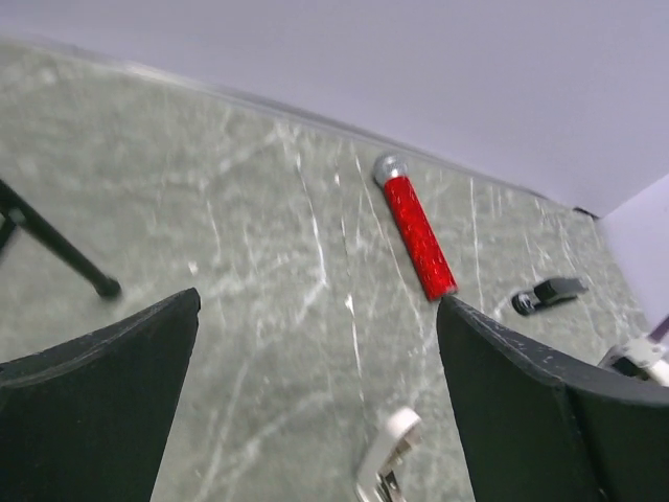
(1) distance camera pixel [499, 153]
A) 0.267 metres
B) 0.443 metres
C) 0.734 metres
Solution: C) 0.734 metres
(2) Going by depth from the camera, is pixel [94, 292] the nearer one relative to pixel [296, 117]?
A) No
B) Yes
Solution: B) Yes
(3) From the camera, how far is pixel [455, 192]?
A) 0.692 metres
B) 1.415 metres
C) 2.895 metres
D) 0.338 metres
Solution: A) 0.692 metres
(4) How far from the camera would you say pixel [412, 155] is?
A) 0.369 metres
B) 0.192 metres
C) 0.707 metres
D) 1.355 metres
Solution: C) 0.707 metres
(5) Find the distance between pixel [144, 351] and the camera.
A) 0.204 metres
B) 0.108 metres
C) 0.386 metres
Solution: B) 0.108 metres
(6) depth of pixel [589, 440]
A) 0.114 metres
B) 0.032 metres
C) 0.017 metres
D) 0.060 metres
Solution: D) 0.060 metres
(7) How far is pixel [94, 292] from pixel [412, 155]?
A) 0.378 metres
B) 0.191 metres
C) 0.531 metres
D) 0.269 metres
Solution: C) 0.531 metres
